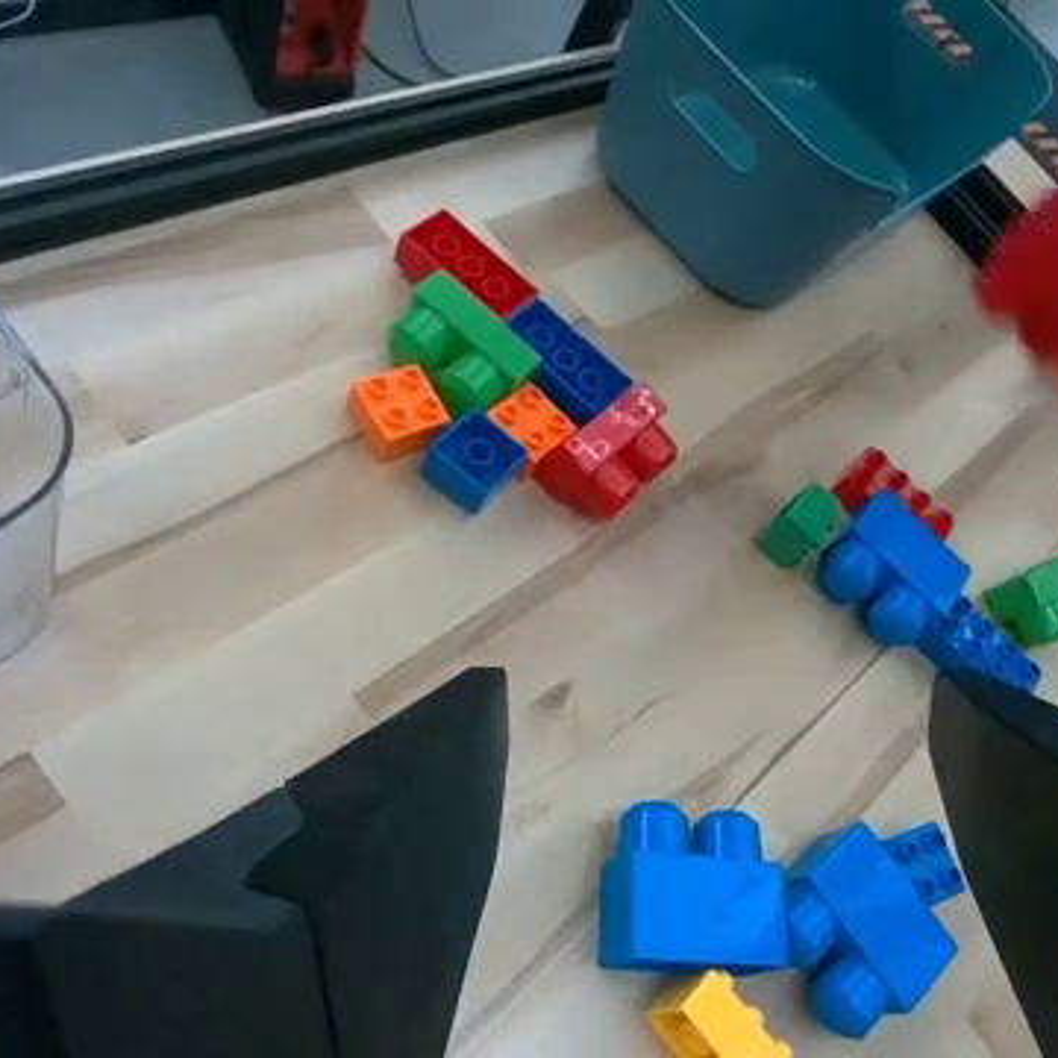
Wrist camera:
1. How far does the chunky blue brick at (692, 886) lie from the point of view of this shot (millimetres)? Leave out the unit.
347
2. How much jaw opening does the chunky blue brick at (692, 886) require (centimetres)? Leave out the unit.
6.9
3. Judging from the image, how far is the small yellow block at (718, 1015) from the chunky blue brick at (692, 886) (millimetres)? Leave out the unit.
44
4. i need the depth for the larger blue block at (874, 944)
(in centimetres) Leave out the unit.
36.8
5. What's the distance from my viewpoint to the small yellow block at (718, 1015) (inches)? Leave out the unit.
13.0
